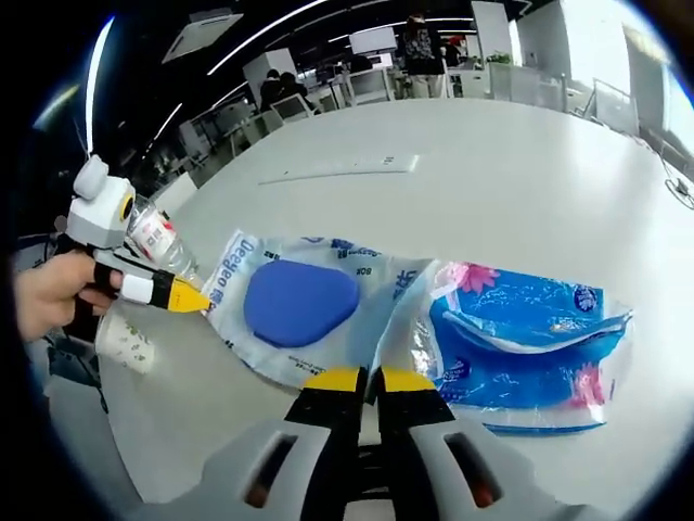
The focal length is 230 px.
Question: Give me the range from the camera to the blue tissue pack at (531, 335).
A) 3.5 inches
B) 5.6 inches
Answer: A

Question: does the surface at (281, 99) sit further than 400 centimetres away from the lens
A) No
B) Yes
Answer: A

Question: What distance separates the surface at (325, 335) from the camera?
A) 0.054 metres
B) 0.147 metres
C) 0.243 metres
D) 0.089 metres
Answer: B

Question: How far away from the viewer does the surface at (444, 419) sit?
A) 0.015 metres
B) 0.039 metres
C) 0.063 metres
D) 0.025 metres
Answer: C

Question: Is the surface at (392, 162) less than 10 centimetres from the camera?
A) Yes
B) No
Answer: B

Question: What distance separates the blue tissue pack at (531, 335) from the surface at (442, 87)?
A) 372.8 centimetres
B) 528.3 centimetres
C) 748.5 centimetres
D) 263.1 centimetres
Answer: D

